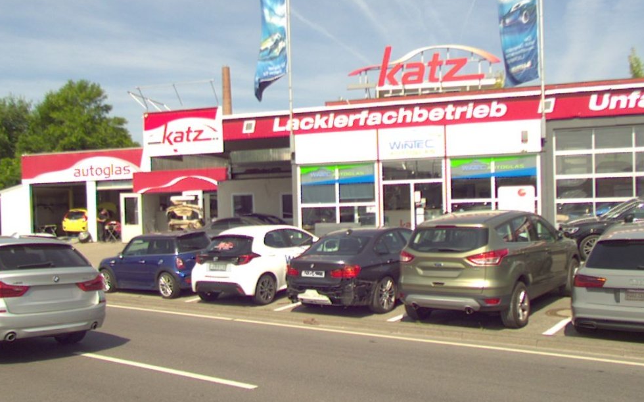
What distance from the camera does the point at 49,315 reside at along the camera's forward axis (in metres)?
6.19

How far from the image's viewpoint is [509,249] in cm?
973

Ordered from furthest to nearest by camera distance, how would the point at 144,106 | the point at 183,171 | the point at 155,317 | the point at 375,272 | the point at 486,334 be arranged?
the point at 183,171, the point at 144,106, the point at 375,272, the point at 486,334, the point at 155,317

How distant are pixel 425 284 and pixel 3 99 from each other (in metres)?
47.6

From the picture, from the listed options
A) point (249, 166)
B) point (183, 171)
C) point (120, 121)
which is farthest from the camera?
point (120, 121)

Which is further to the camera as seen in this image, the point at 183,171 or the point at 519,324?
the point at 183,171

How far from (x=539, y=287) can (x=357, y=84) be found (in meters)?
17.7

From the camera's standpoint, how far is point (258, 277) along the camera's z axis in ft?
41.8

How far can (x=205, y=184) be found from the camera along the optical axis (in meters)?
30.8

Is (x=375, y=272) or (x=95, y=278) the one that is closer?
(x=95, y=278)

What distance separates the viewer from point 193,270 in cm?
1338

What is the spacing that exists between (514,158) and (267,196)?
39.3 feet

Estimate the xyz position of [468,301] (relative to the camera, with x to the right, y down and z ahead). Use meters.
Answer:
(2.06, 1.39, 9.49)

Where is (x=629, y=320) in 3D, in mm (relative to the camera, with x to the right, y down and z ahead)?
(3725, 1417, 8280)

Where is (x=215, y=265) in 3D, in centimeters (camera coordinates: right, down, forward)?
(-215, 126, 1300)

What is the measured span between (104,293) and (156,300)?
2.38 feet

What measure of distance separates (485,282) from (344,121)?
1231 centimetres

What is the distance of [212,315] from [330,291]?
7.49ft

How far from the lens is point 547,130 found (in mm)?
19727

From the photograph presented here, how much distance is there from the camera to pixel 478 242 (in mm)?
9791

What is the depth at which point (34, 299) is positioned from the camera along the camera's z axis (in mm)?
6313

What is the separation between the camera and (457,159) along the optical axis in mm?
20442

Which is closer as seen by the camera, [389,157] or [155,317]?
[155,317]
